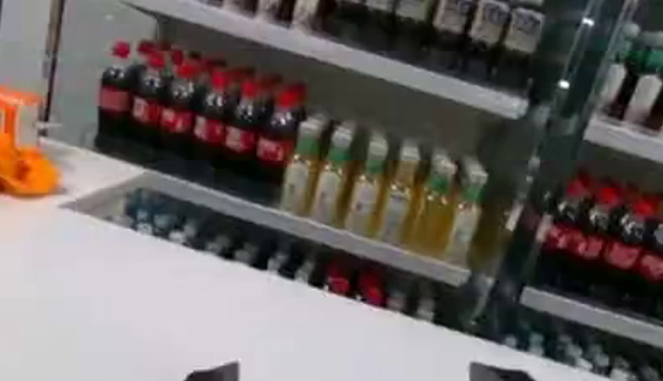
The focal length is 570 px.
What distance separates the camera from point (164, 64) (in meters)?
1.22

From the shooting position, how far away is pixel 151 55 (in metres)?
1.21

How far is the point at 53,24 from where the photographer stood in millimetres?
1090

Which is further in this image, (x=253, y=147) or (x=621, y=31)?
(x=253, y=147)

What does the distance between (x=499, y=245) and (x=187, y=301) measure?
70.6cm

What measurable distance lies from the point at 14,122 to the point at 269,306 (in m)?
0.48

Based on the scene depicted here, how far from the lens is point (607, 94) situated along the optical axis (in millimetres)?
1139

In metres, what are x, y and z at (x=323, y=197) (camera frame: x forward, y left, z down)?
(1.193, 0.017, 0.016)

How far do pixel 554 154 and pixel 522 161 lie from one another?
67 millimetres

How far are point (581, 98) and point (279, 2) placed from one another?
0.61 meters

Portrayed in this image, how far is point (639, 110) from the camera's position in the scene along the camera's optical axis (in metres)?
1.15

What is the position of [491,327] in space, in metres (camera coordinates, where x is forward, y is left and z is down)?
(1.089, -0.312, 0.268)

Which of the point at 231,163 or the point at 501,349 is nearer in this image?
the point at 501,349

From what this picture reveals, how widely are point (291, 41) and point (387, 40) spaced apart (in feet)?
0.65

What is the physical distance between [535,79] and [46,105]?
95.8 cm

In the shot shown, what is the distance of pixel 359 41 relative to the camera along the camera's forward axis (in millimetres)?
1184

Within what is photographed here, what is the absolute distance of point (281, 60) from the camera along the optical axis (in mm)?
1438

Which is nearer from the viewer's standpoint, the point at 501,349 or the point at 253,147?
the point at 501,349

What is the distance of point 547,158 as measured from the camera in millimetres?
1033

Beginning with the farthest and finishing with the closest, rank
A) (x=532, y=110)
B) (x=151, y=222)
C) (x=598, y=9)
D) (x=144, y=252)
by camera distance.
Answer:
(x=151, y=222) > (x=532, y=110) > (x=598, y=9) > (x=144, y=252)

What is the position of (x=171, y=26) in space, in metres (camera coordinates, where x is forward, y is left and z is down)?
(1.489, 0.414, -0.421)

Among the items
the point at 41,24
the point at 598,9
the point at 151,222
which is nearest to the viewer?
the point at 598,9

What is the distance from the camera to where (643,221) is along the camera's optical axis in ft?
3.80
